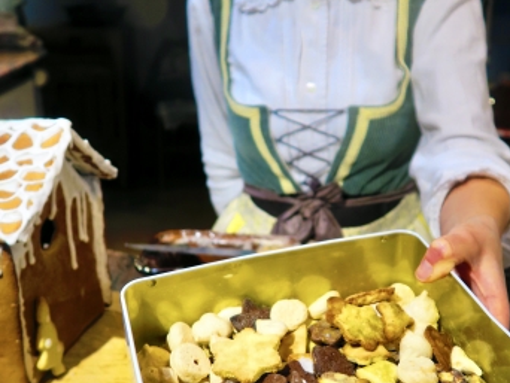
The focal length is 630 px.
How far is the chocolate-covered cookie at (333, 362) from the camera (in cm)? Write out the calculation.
Edge pixels: (313, 365), (354, 365)
True size ≈ 3.3 cm
Size in the image = 354 - 313 = 41 px
Depth = focal length · true size / size in the image = 630 · 3.3 / 41 = 50.7 cm
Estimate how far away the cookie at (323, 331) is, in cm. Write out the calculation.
Edge pixels: (308, 333), (341, 333)
True size ≈ 2.8 cm
Size in the image = 341 - 308 = 33 px
Depth = focal length · true size / size in the image = 630 · 2.8 / 33 = 53.5 cm
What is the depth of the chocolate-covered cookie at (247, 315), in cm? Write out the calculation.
Edge pixels: (259, 304), (239, 331)
True size ≈ 2.9 cm
Size in the image = √((259 - 239)² + (331 - 304)²) = 34 px
Depth = focal length · true size / size in the image = 630 · 2.9 / 34 = 53.7 cm
